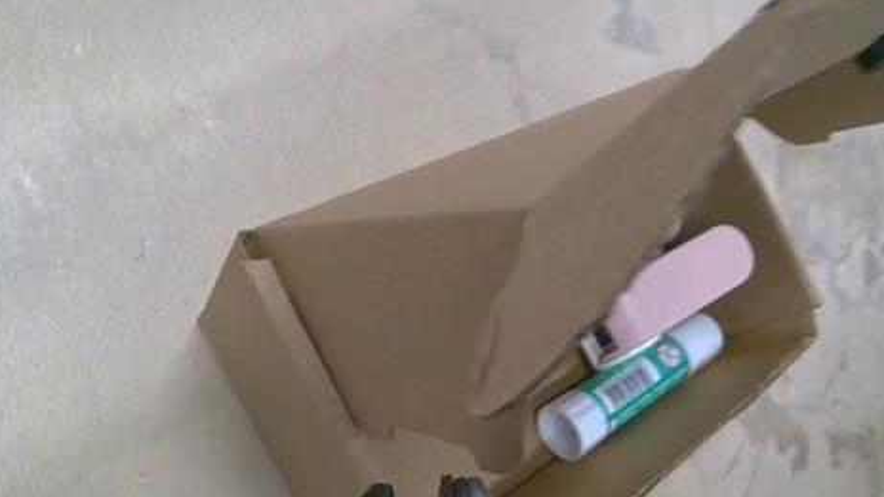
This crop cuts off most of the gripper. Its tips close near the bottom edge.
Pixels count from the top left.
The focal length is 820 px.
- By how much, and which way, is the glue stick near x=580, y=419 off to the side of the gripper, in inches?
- About 1.7 inches to the right.
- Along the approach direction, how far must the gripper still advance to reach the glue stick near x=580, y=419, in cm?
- Roughly 7.6 centimetres.
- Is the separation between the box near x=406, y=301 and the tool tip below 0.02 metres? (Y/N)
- N
